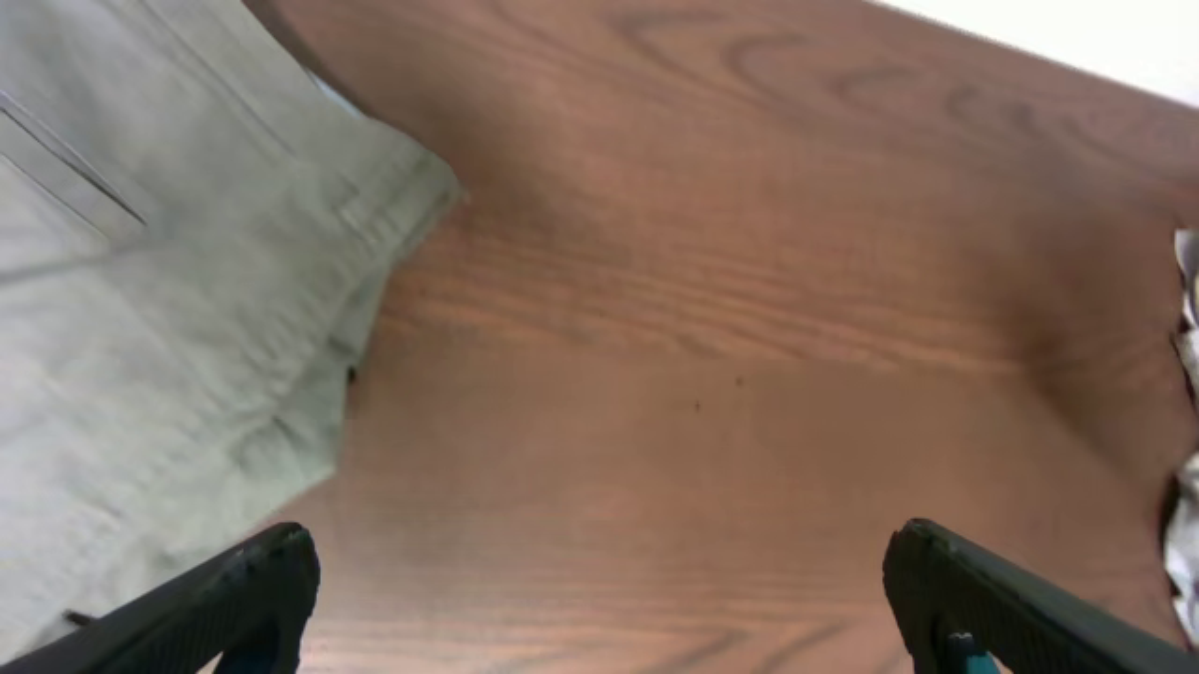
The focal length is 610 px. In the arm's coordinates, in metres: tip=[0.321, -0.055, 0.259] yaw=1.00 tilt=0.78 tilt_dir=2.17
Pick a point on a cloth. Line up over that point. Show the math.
Cloth: pixel (218, 206)
Where the gripper would land: (425, 508)
Gap right in the picture ≈ -0.098 m
Gap up in the picture ≈ 0.113 m
Picture right, in the arm's axes = (cos(yaw), sin(yaw)) = (cos(1.00), sin(1.00)) = (0.540, 0.841)
Picture up, in the arm's axes = (-sin(yaw), cos(yaw)) = (-0.841, 0.540)
Move = gap right * picture right + gap up * picture up = -0.098 * (0.540, 0.841) + 0.113 * (-0.841, 0.540) = (-0.148, -0.021) m
New position = tip + move = (0.321, -0.055) + (-0.148, -0.021) = (0.173, -0.076) m
Distance to move = sqrt((-0.148)^2 + (-0.021)^2) = 0.149 m
Lined up before the move (within 0.02 m)? 0.149 >= 0.02, so no
